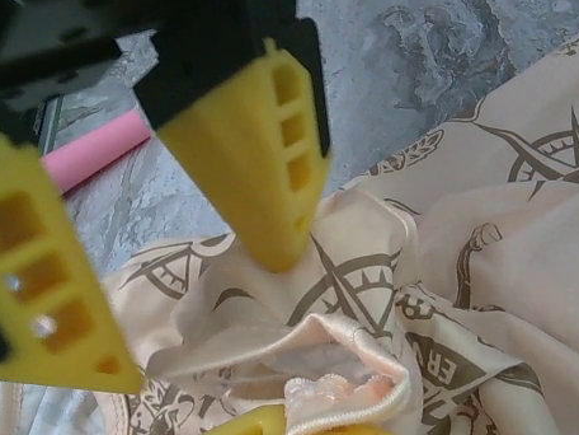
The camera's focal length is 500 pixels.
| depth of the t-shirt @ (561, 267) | 20.2cm |
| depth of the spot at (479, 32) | 30.9cm |
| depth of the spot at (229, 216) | 15.5cm |
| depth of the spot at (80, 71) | 13.4cm |
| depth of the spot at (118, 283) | 23.2cm |
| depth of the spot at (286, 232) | 14.3cm |
